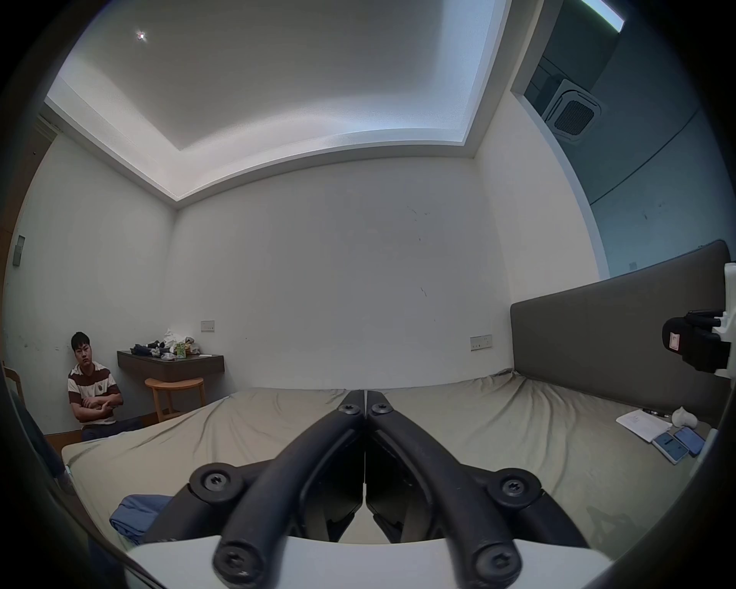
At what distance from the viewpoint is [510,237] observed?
1349 millimetres

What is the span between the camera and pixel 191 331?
5.192 feet

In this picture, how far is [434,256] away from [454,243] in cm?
19.4

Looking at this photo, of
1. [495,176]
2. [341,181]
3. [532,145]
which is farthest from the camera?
[341,181]

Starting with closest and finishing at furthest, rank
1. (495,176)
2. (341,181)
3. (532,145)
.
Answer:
(532,145) → (495,176) → (341,181)

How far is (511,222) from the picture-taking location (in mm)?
1307

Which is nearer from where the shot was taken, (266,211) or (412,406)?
(412,406)

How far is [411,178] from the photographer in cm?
164.6

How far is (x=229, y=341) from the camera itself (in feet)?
5.059

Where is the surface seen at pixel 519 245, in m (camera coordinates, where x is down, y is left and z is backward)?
(-0.344, -1.047, -1.254)

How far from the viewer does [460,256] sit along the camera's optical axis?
1512mm

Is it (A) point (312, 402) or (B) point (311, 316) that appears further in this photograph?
(B) point (311, 316)

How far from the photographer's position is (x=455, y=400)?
101.9 centimetres

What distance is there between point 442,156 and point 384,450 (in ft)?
7.178

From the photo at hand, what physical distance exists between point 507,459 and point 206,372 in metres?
1.853

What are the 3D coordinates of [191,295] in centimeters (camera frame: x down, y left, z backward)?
(0.2, 168.9, -163.5)

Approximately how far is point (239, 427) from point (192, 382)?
0.676 m

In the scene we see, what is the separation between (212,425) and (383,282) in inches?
52.72

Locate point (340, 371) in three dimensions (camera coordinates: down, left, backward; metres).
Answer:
(0.530, 0.193, -1.451)

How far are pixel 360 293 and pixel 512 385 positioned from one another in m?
1.171

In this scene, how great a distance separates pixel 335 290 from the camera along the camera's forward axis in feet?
5.051

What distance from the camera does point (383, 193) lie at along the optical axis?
5.369 ft
